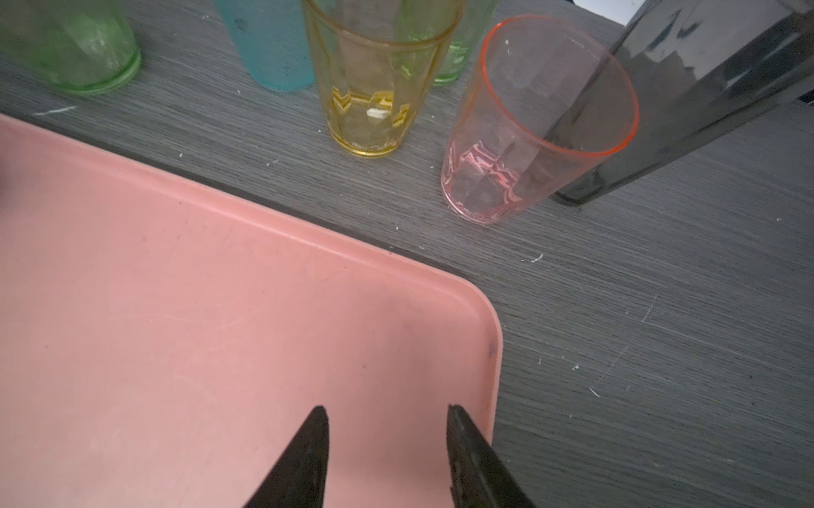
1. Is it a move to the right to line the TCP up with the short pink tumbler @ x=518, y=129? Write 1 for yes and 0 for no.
1
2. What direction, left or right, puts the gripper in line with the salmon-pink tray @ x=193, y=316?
left
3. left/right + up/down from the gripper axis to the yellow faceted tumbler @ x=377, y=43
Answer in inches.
0.2 to the left and 4.3 up
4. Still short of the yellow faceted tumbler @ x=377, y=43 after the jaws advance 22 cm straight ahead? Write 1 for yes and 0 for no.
0
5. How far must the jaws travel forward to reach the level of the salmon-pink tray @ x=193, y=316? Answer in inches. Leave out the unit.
2.7
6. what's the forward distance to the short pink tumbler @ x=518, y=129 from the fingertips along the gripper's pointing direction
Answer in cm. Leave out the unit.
7.1
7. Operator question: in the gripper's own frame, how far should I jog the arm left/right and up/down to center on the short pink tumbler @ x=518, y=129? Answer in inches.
2.3 to the right and 3.1 up
